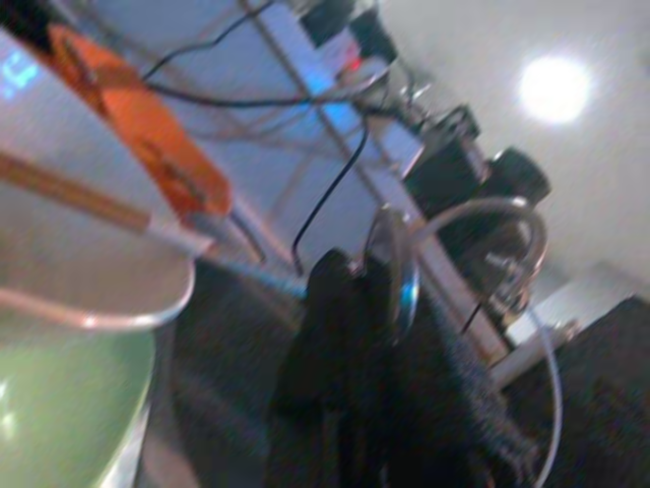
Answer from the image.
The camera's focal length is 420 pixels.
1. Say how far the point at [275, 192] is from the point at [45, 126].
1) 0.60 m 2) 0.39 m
2
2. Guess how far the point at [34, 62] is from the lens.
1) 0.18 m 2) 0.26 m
1
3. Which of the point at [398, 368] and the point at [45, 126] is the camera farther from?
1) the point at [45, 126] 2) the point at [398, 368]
1
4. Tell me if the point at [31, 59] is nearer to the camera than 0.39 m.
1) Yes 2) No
1
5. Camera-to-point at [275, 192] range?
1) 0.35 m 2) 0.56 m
2
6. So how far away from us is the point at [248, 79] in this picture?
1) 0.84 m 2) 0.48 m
2
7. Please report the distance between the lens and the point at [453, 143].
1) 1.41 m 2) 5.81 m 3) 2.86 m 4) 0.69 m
4
